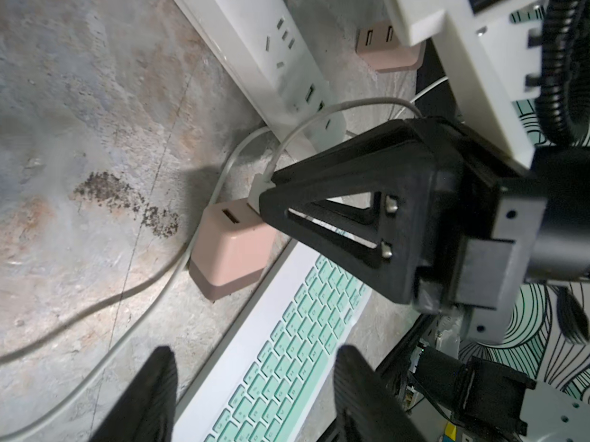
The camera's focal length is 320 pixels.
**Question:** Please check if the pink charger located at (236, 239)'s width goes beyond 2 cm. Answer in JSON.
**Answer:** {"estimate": true}

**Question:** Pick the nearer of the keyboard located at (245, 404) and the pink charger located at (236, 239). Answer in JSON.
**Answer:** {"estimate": "pink charger"}

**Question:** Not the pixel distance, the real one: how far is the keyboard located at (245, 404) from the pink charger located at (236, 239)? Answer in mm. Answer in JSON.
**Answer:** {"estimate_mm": 144}

